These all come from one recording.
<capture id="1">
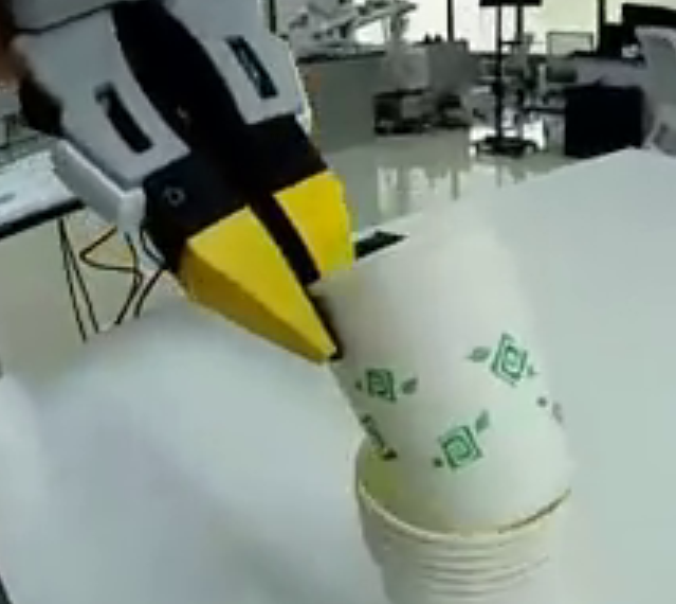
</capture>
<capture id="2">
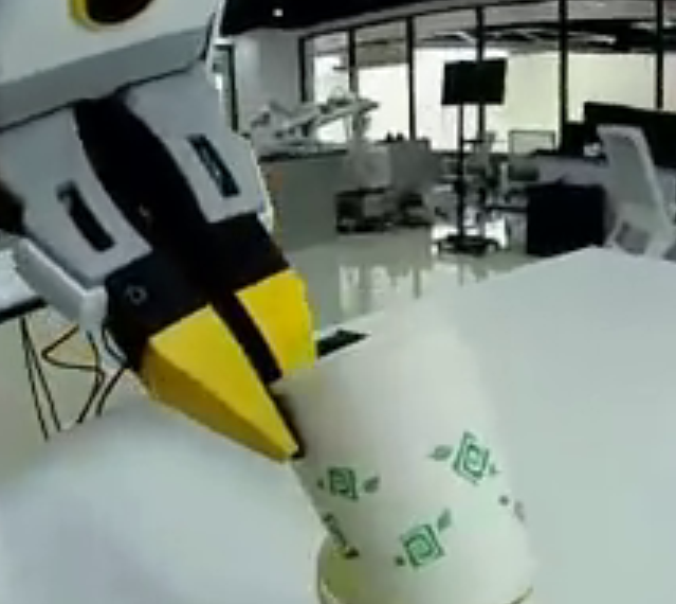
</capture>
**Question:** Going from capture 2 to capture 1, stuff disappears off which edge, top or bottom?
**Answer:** Top

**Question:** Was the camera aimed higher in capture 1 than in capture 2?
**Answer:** No

